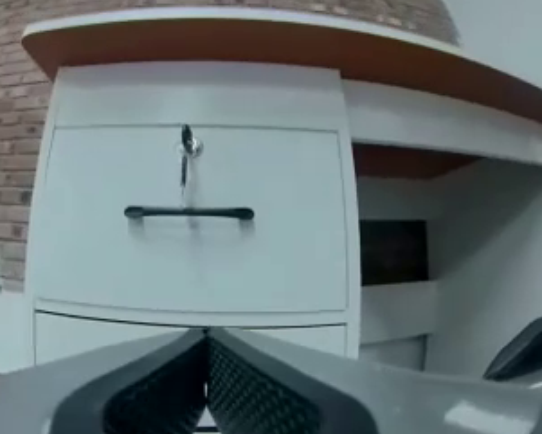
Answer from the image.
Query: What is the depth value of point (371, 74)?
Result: That's 305 mm.
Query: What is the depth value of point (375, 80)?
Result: That's 316 mm.
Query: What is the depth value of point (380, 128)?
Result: That's 313 mm.
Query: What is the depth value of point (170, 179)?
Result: That's 239 mm.
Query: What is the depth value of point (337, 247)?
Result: That's 267 mm.
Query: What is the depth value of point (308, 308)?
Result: That's 254 mm.
